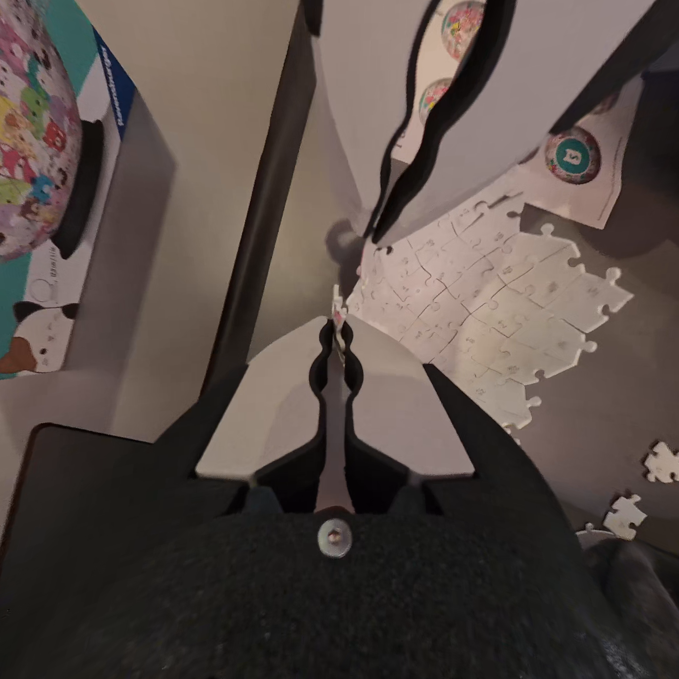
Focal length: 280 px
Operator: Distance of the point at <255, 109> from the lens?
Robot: Close to 19.3 cm.
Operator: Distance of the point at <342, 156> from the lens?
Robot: Close to 8.3 cm.
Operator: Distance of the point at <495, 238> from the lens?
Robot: Close to 16.2 cm.
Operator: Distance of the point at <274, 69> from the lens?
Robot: Close to 19.4 cm.
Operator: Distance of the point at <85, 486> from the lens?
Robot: Close to 18.5 cm.
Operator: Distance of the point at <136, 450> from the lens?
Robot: Close to 18.8 cm.
